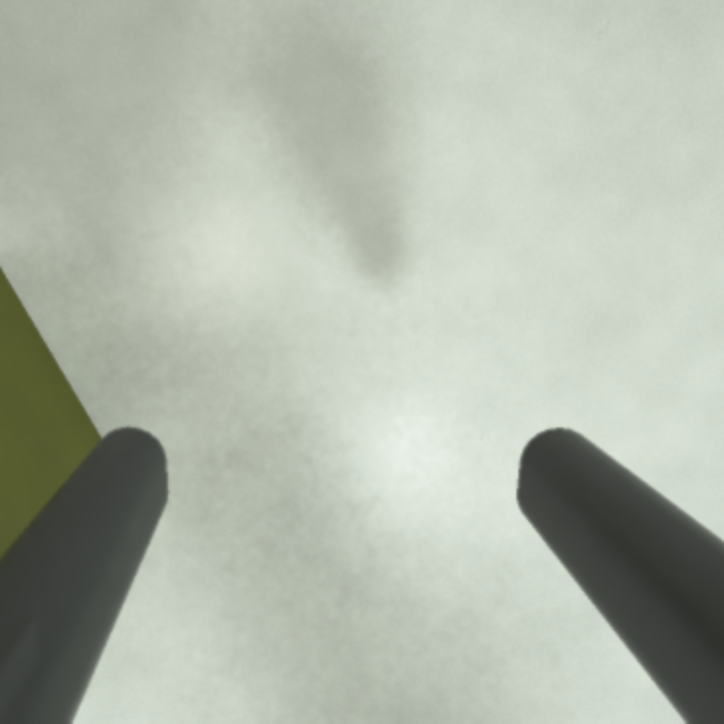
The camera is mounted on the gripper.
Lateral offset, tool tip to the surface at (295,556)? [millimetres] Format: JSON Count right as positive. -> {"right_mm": -8}
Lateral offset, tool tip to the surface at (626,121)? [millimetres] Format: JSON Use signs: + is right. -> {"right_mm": 91}
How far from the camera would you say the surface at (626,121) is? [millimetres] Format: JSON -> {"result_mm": 168}
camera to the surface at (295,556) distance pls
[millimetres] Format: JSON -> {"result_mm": 197}
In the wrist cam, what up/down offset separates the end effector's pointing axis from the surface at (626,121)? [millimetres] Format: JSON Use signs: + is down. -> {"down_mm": -77}
